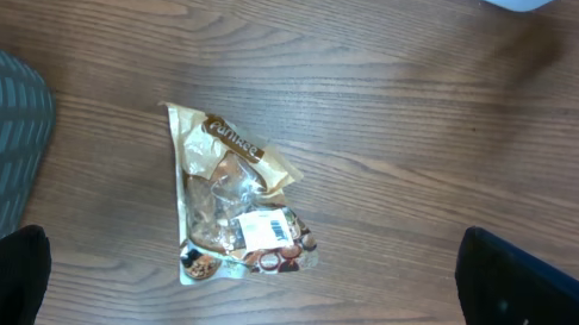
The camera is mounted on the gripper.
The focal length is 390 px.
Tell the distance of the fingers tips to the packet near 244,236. Approx. 34.2 cm
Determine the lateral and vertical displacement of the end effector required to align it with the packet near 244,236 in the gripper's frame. 0.4 cm to the left, 23.5 cm down
